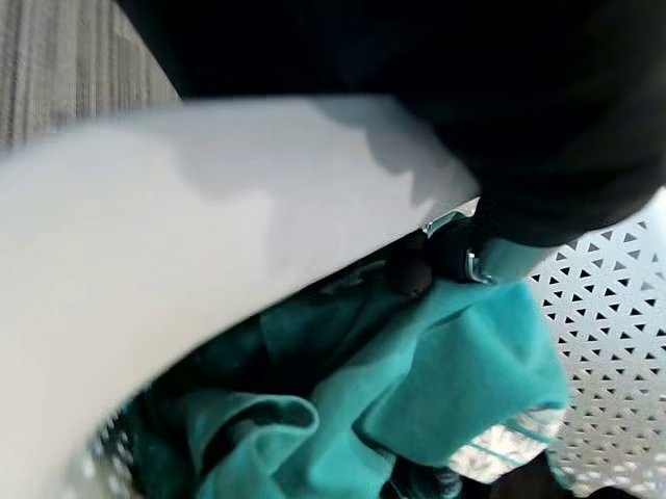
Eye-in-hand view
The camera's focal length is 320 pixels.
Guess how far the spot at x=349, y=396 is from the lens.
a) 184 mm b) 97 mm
b
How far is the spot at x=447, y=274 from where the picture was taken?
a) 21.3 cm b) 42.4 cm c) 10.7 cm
c
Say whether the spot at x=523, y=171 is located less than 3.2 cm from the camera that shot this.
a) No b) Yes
a
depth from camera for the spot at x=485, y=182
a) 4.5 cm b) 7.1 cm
b
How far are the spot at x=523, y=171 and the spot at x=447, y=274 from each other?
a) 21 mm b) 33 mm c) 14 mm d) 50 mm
d
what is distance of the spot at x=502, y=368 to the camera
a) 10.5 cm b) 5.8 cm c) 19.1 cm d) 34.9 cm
a
